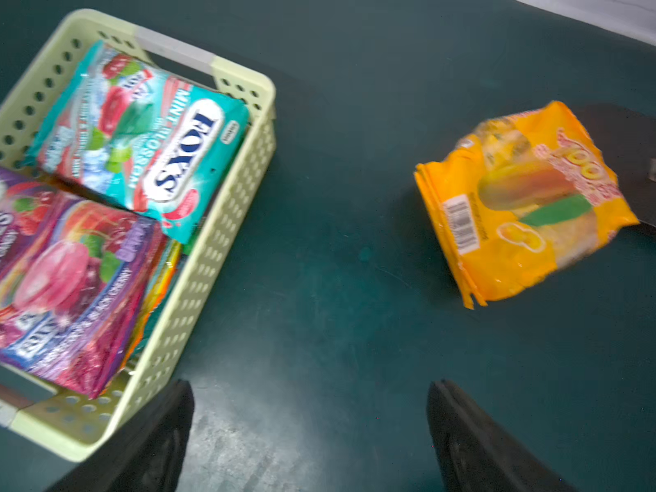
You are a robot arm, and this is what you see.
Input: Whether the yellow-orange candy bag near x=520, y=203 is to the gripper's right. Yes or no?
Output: yes
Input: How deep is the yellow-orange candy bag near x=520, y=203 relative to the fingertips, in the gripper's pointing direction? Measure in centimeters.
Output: 18.5
